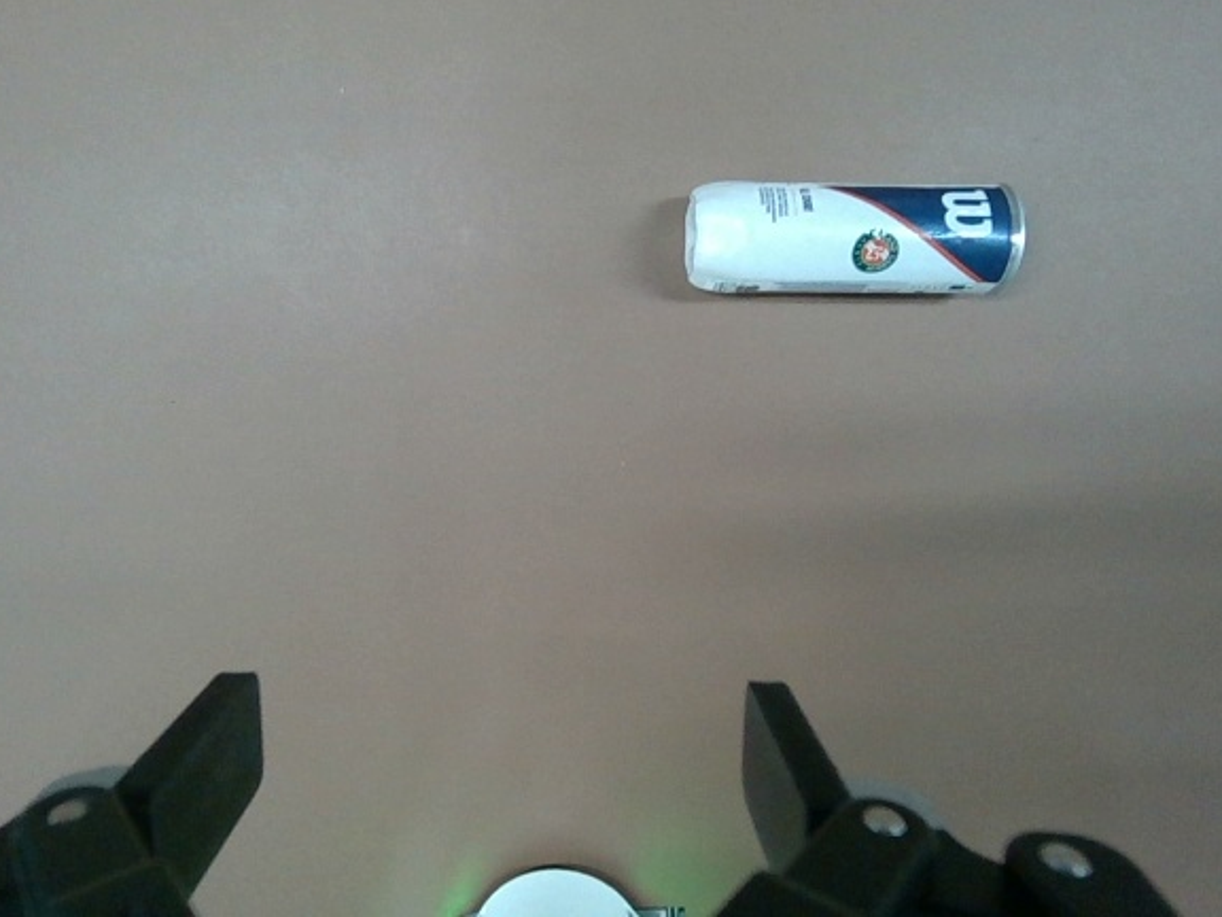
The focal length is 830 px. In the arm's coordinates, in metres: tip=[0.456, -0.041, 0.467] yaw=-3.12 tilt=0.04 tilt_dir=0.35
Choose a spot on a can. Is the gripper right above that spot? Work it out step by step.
Can: at (758, 236)
Spot straight below the gripper: (569, 434)
Gap right in the picture ≈ 0.128 m
Gap up in the picture ≈ 0.139 m
Picture right, in the arm's axes = (cos(yaw), sin(yaw)) = (cos(-3.12), sin(-3.12)) = (-1.000, -0.022)
Picture up, in the arm's axes = (-sin(yaw), cos(yaw)) = (0.022, -1.000)
Move = gap right * picture right + gap up * picture up = 0.128 * (-1.000, -0.022) + 0.139 * (0.022, -1.000) = (-0.125, -0.142) m
Goal = tip + move = (0.456, -0.041) + (-0.125, -0.142) = (0.331, -0.183) m
Distance to move = sqrt((-0.125)^2 + (-0.142)^2) = 0.189 m
Lined up (within 0.02 m)? 0.189 >= 0.02, so no
